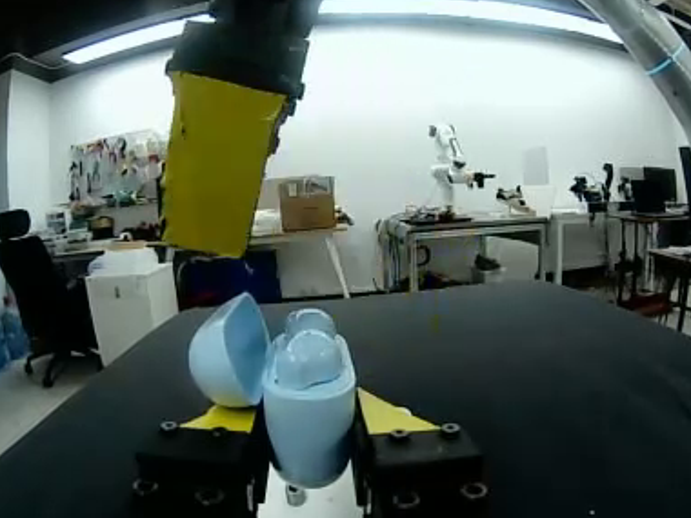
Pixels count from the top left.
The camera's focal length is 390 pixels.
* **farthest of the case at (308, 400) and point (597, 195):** point (597, 195)
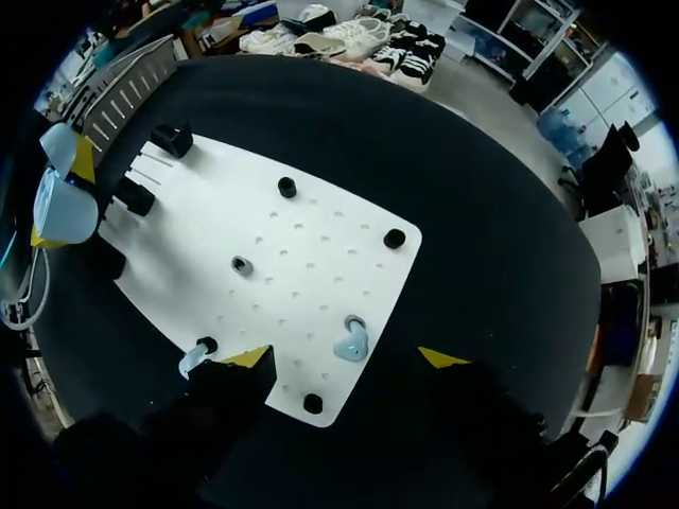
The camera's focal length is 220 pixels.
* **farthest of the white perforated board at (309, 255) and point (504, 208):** point (504, 208)
